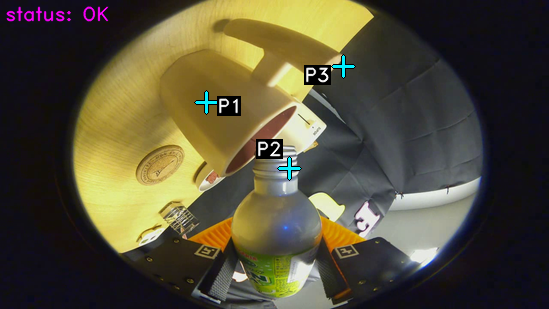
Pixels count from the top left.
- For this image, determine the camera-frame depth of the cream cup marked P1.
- 2.3 inches
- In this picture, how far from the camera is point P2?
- 3.4 inches
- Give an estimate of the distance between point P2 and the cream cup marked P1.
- 2.5 inches
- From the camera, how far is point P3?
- 21.7 inches
